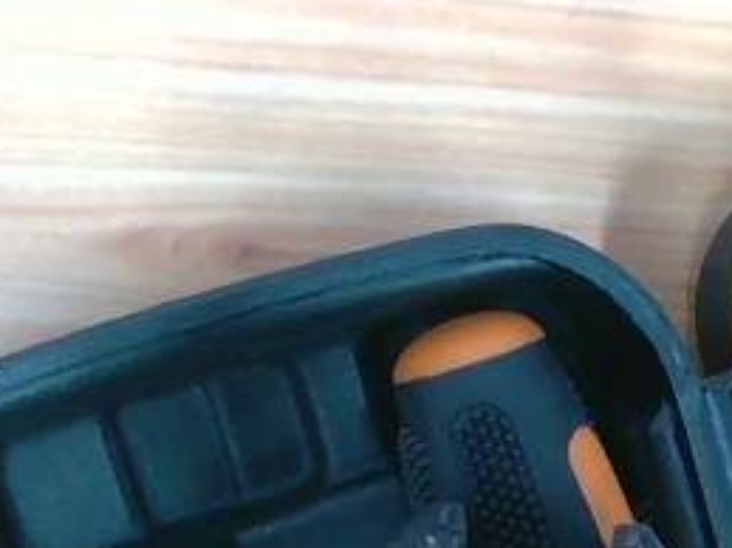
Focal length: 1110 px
pixel (63, 320) observed depth	6 inches.
larger camera distance pixel (419, 481) or pixel (676, 201)	Pixel (676, 201).
Euclidean distance pixel (433, 7) to pixel (676, 201)	2 inches.
pixel (165, 24) depth from viewpoint	7 inches.
